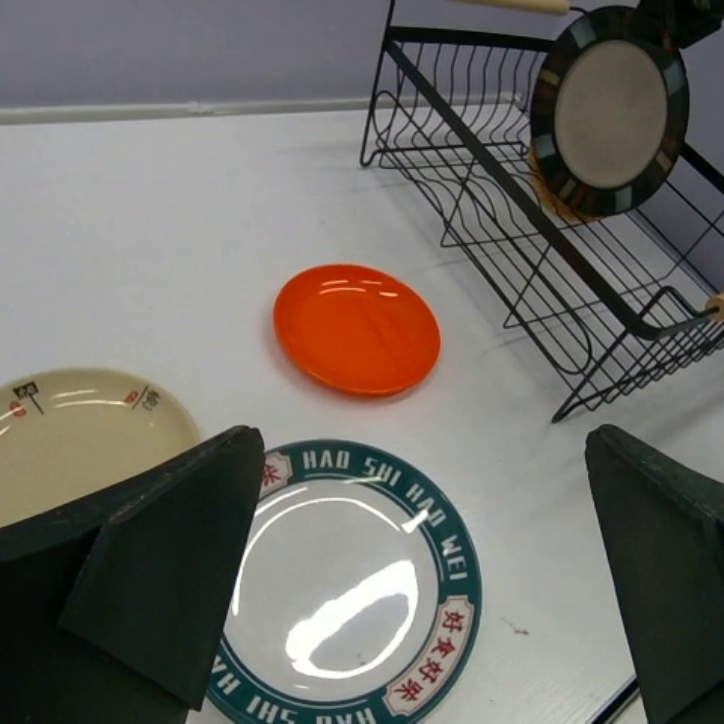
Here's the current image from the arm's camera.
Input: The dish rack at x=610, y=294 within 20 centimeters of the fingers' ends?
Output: No.
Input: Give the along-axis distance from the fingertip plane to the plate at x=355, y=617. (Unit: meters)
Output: 0.035
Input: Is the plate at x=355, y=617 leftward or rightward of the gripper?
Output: left
